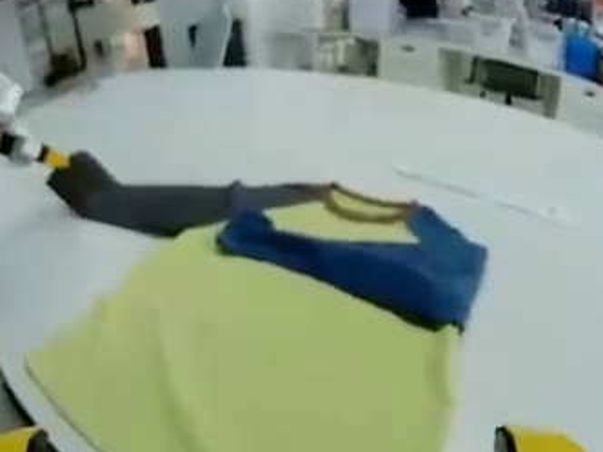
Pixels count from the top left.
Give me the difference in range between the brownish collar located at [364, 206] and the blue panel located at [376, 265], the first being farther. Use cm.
~13.1cm
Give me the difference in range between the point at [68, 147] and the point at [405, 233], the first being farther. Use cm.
~36.9cm
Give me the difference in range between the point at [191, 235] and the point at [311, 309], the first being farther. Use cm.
~10.0cm
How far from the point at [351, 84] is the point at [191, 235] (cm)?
~81.6cm
